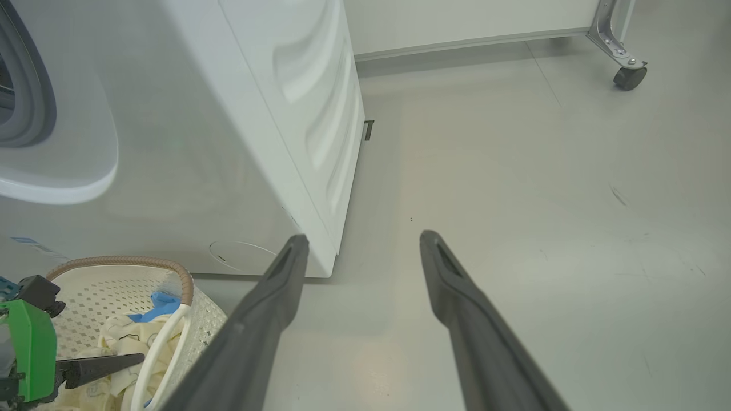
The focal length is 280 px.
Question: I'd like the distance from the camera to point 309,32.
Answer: Depth: 13.7 inches.

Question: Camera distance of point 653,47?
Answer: Roughly 28.1 inches from the viewpoint.

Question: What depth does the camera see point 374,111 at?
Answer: Looks like 29.3 inches.

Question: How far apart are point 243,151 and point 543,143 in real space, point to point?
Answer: ~22.5 inches

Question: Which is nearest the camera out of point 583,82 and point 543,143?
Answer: Point 543,143 is closest.

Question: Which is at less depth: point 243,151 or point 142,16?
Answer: Point 142,16, by the look of it.

